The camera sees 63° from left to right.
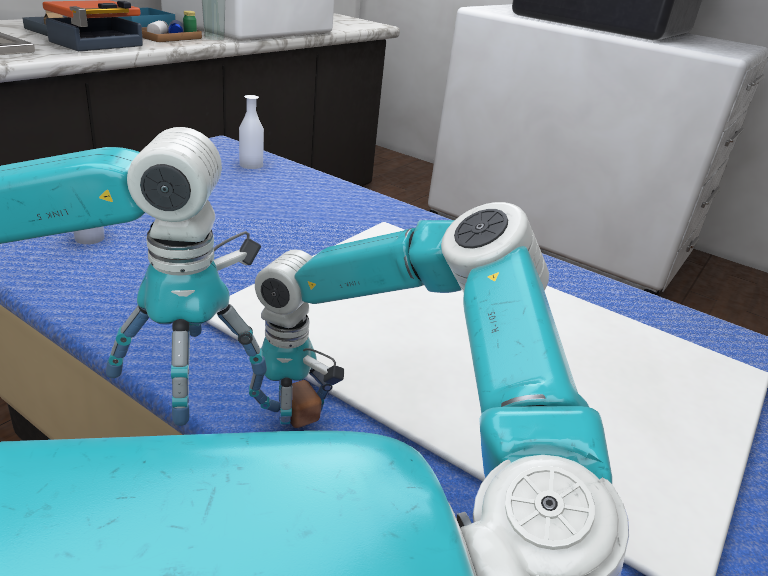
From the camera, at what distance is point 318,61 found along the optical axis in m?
3.109

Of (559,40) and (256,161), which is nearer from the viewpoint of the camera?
(256,161)

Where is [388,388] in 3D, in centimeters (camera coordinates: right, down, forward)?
(0.7, 16.3, 102.2)

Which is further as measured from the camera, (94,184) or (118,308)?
(118,308)

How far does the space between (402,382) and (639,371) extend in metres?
0.442

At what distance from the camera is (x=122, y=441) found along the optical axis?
40.8cm

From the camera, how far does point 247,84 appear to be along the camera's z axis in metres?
2.787

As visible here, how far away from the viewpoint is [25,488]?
360 millimetres

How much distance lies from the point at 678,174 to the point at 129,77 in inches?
88.26

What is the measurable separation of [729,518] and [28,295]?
120.7 centimetres

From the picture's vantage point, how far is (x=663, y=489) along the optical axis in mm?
894

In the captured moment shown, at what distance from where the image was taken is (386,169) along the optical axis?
4.183 metres

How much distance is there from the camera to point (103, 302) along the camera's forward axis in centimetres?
117.3

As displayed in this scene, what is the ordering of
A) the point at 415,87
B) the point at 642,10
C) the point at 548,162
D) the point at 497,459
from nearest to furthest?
the point at 497,459, the point at 642,10, the point at 548,162, the point at 415,87

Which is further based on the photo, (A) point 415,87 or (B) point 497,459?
(A) point 415,87

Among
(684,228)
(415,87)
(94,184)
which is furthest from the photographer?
(415,87)

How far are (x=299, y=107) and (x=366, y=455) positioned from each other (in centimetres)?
291.2

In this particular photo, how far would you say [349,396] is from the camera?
995mm

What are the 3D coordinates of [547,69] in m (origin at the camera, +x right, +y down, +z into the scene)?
(0.741, -0.990, 2.862)

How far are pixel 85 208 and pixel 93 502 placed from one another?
0.281m

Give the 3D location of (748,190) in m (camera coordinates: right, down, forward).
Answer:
(1.918, -0.513, 3.324)

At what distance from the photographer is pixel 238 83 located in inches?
108.00

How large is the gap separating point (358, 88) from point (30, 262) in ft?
8.150
